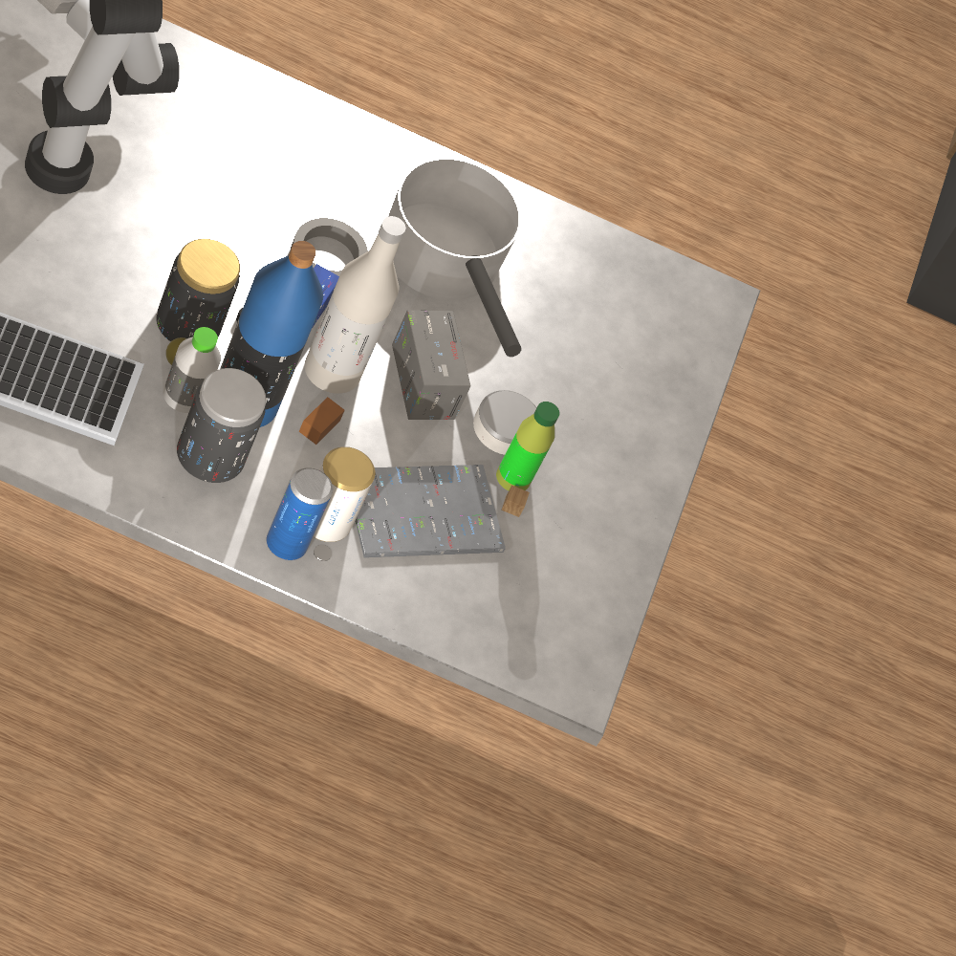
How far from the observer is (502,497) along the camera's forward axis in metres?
4.049

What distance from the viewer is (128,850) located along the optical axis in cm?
433.6

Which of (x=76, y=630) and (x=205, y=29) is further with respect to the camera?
(x=205, y=29)

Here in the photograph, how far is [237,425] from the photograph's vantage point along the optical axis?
383.4 centimetres

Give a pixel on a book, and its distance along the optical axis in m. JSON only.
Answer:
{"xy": [428, 512], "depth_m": 3.989}

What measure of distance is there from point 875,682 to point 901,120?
3.958ft

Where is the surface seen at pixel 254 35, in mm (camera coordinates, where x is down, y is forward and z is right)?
(-739, 5269, -373)

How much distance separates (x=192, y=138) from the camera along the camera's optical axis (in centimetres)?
424.2

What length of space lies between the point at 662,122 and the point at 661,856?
4.722 ft

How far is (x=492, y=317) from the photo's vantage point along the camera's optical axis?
407.2 centimetres

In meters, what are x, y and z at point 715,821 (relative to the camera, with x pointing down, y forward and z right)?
(0.506, 4.643, 0.350)

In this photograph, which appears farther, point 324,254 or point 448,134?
point 448,134

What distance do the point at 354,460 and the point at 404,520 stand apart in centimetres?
14.7

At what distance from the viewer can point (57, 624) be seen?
177.50 inches

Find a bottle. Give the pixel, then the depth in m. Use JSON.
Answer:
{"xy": [276, 323], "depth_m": 3.821}

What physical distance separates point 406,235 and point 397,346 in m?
0.151

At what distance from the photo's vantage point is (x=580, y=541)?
404.5 cm

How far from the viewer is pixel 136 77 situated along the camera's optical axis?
4097 mm
